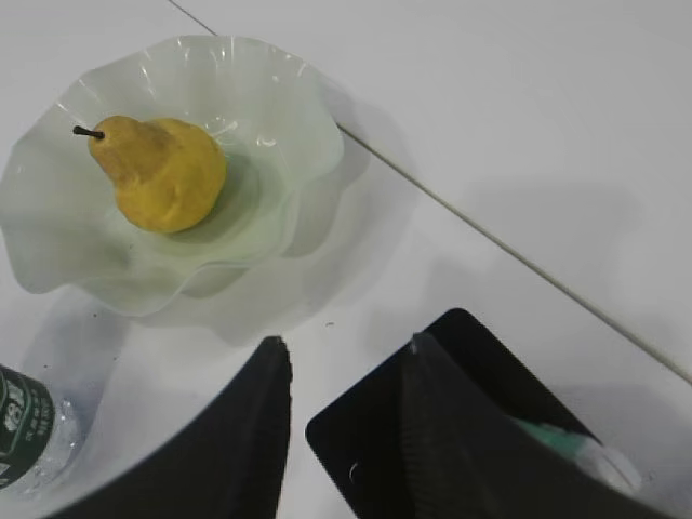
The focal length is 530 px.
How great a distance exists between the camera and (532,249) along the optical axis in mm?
316

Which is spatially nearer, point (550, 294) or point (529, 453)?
point (529, 453)

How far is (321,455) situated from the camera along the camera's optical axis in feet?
0.581

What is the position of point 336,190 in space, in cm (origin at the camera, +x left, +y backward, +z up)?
(0.8, -36.5, 3.3)

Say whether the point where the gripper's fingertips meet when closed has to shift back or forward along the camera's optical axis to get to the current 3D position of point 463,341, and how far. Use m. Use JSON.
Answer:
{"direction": "forward", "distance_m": 0.070}

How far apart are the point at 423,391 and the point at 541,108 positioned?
0.326 m

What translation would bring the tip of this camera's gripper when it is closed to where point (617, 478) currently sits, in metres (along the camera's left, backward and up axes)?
(-0.078, -0.030, -0.042)

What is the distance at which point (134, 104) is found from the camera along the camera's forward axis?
15.54 inches

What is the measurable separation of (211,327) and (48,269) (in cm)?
9.9

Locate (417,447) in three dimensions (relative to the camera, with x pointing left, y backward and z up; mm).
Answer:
(-13, -102, -40)

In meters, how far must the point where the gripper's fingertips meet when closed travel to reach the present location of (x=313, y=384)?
0.183

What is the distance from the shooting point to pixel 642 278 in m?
0.295

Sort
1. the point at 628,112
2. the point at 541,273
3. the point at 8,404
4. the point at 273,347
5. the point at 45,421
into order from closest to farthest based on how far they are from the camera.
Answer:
the point at 273,347 < the point at 8,404 < the point at 45,421 < the point at 541,273 < the point at 628,112

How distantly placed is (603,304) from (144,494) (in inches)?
11.03

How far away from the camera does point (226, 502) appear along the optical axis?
2.41 inches

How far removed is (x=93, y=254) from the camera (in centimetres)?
34.9

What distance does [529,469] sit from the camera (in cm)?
6.9

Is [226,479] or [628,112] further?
[628,112]

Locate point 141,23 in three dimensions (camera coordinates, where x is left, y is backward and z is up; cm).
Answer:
(19.9, -51.4, 20.7)

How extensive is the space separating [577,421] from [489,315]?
0.129m

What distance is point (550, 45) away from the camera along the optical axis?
0.405 metres

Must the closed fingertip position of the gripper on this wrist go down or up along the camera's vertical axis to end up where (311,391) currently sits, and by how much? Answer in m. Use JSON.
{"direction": "down", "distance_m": 0.059}

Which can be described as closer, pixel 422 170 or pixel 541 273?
pixel 541 273

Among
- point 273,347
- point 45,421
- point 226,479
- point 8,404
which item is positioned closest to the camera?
point 226,479

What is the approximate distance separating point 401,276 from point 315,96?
129 millimetres

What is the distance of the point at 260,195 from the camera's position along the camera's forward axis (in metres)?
0.371

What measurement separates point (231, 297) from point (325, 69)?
0.686 ft
